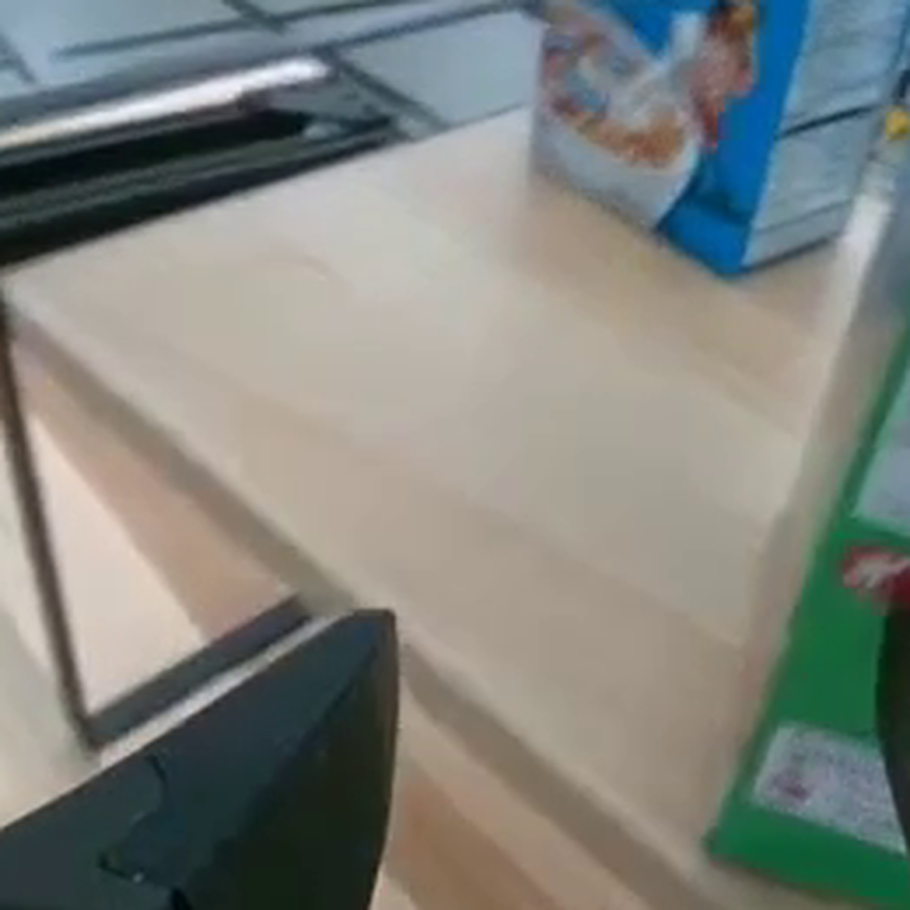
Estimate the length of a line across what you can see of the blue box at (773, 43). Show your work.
Actual span: about 8.0 cm
Opposite edges: (548, 18), (896, 58)
Span in pixels = sqrt((896 - 548)^2 + (58 - 18)^2) = 350 px
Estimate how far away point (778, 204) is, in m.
0.252
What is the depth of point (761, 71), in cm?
23.3
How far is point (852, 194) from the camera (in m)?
0.274
